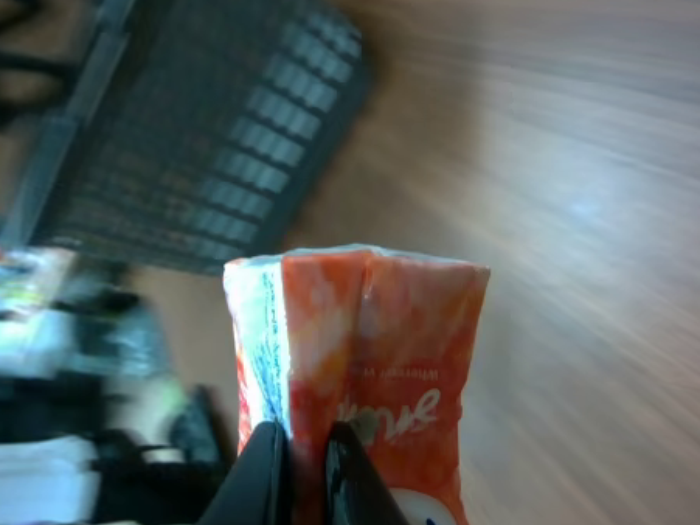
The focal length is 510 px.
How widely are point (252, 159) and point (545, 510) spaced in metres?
0.42

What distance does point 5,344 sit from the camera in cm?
225.1

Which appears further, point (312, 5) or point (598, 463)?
point (312, 5)

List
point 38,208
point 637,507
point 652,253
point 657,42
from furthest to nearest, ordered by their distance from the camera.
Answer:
point 38,208, point 657,42, point 652,253, point 637,507

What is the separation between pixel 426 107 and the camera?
0.51 metres

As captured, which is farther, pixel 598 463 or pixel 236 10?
pixel 236 10

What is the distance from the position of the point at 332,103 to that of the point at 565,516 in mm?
443

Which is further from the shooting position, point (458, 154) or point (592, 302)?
point (458, 154)

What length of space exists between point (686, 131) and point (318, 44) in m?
0.34

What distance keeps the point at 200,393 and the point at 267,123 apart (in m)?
0.36

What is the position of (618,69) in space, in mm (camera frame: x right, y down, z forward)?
(194, -141, 381)

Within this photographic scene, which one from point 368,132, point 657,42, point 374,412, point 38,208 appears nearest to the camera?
point 374,412

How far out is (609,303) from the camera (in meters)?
0.34

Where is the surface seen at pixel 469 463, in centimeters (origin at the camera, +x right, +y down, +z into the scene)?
(8.5, 14.5, 37.1)

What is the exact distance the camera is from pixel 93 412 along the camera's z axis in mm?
2407

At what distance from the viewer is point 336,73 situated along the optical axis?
0.55 m

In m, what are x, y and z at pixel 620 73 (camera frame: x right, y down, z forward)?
(0.194, -0.136, 0.378)

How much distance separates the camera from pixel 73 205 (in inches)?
18.33

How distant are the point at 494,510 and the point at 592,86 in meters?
0.31

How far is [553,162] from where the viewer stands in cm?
39.5

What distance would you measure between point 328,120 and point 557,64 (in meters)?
0.25

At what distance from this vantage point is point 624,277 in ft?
1.10

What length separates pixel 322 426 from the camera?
87 millimetres
